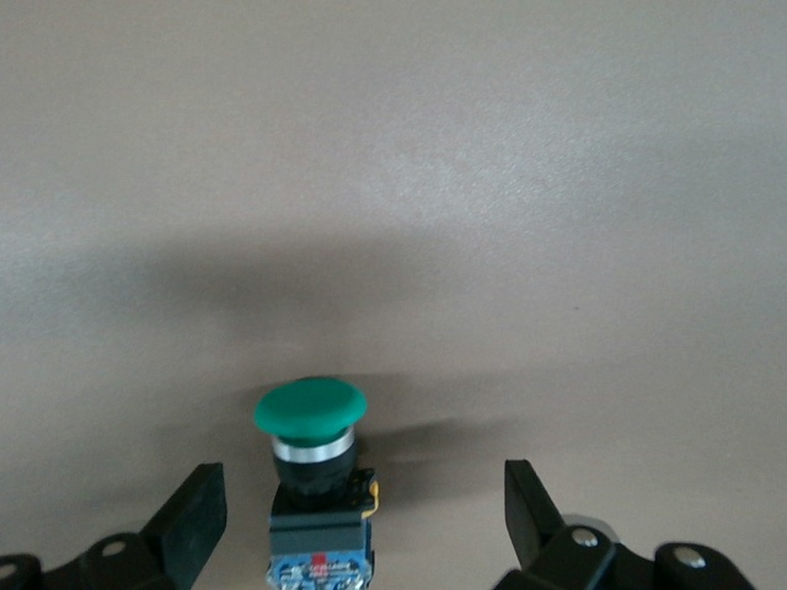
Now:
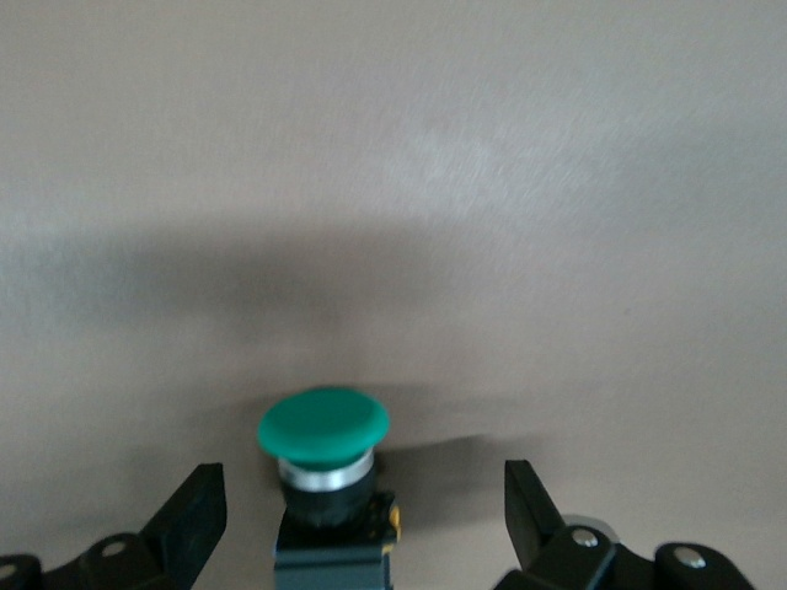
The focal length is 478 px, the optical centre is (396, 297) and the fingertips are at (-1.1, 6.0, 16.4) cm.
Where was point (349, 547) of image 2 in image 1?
[333, 513]
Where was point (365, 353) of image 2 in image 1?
[348, 347]
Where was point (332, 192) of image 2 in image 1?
[317, 208]
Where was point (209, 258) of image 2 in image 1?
[211, 267]
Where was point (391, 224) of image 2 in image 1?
[369, 234]
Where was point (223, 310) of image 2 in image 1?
[223, 312]
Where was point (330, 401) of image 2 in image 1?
[315, 388]
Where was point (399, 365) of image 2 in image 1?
[378, 357]
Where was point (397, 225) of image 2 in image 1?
[374, 235]
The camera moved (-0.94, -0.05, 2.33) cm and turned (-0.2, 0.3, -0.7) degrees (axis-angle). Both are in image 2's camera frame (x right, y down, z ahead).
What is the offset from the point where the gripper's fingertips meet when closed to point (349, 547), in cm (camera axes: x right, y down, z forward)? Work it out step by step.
Match in image 1: (333, 513)
Lens distortion: small
With the camera's turn undone = (333, 513) rotated by (0.2, -0.3, 0.7) degrees = (328, 510)
Shift in y = 510 - 547 = -37 px
Pixels from centre = 510 - 297 = 213 px
Depth = (focal length * move down - pixels from centre * move ahead) / shift = (478 * (-0.05) - 213 * 2.33) / (-37) = (-23.9 - 496.29) / (-37) = -520.19 / (-37) = 14.1 cm
Right of the camera = (x - centre x) * depth / focal length = (349 - 396) * 14.1 / 478 = -1.4 cm
Down from the camera = (y - centre y) * depth / focal length = (547 - 297) * 14.1 / 478 = 7.4 cm
Offset = (right, down, depth) - fingertips = (-1.4, 7.4, 14.1) - (-1.1, 6.0, 16.4) = (-0.3, 1.4, -2.3) cm
Between the fingers? maybe
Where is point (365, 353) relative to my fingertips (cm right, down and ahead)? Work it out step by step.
Match in image 1: (348, 347)
Lens distortion: small
With the camera's turn undone = (348, 347) rotated by (0.2, -0.3, 0.7) degrees = (345, 345)
Shift in x = 345 - 365 = -20 px
Pixels from centre = 345 - 396 = -51 px
Depth = (focal length * move right - pixels from centre * move ahead) / shift = (478 * (-0.94) - (-51) * 2.33) / (-20) = (-449.32 - (-118.83)) / (-20) = -330.49 / (-20) = 16.5 cm
Right of the camera = (x - centre x) * depth / focal length = (365 - 396) * 16.5 / 478 = -1.1 cm
Down from the camera = (y - centre y) * depth / focal length = (353 - 297) * 16.5 / 478 = 1.9 cm
Offset = (right, down, depth) - fingertips = (-1.1, 1.9, 16.5) - (-1.1, 6.0, 16.4) = (0.0, -4.1, 0.1) cm
Between the fingers? no
